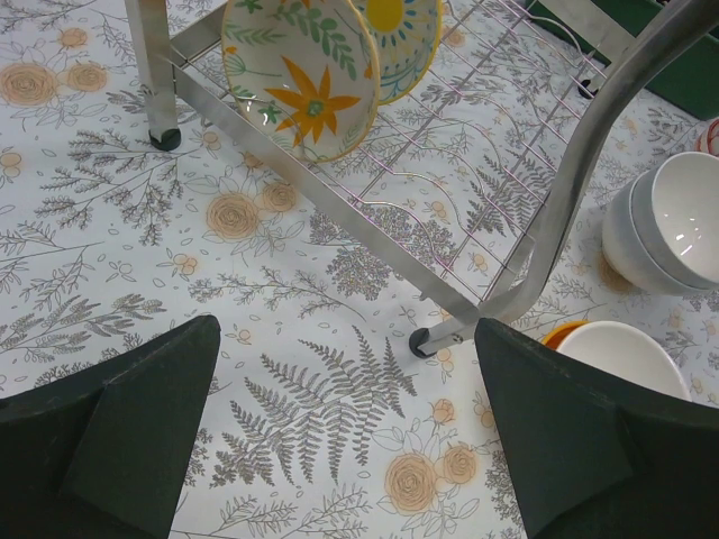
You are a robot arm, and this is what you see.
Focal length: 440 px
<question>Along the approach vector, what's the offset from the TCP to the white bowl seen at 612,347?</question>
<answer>Close to 0.091 m.</answer>
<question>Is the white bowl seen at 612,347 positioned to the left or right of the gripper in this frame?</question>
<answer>Right, that's it.</answer>
